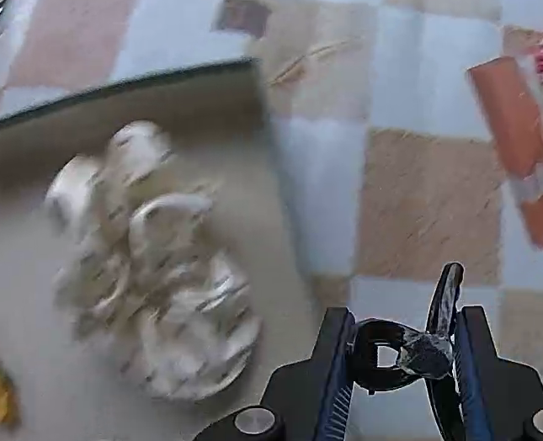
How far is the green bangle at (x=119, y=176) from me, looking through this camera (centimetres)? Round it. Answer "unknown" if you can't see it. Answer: unknown
